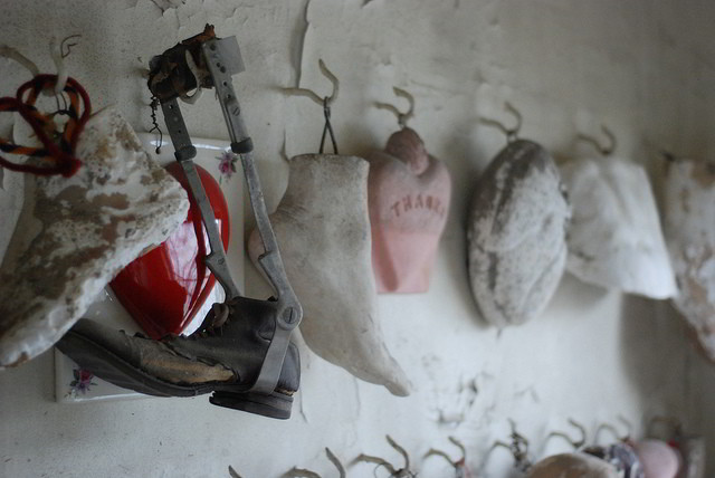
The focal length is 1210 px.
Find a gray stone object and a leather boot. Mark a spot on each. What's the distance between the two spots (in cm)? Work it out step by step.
Gray stone object: at (516, 233), depth ≈ 121.7 cm
Leather boot: at (193, 357), depth ≈ 87.8 cm
Gap in the image plane ≈ 29.3 cm
Depth gap = 121.7 - 87.8 = 33.9 cm
Total distance = sqrt(gap in the image plane^2 + depth gap^2) = sqrt(29.3^2 + 33.9^2) = 44.8 cm
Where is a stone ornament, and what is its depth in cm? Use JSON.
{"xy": [333, 266], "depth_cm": 102.8}
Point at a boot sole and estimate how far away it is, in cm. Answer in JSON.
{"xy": [165, 389], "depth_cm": 86.3}
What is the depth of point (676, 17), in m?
1.595
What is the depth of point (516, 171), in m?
1.225
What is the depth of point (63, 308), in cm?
80.9
